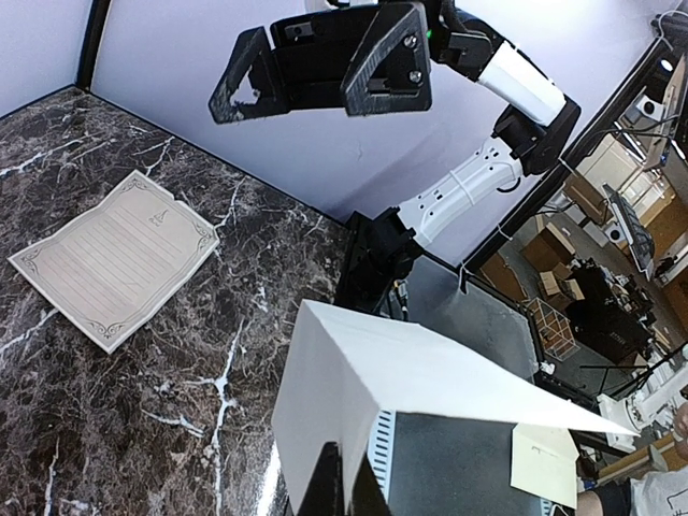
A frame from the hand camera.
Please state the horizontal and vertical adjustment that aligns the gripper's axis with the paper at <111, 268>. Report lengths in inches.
11.5 inches to the left / 3.6 inches down.

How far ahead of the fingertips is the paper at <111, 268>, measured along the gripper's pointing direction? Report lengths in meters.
Approximately 0.310 meters.

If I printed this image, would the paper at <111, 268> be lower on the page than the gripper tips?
No.

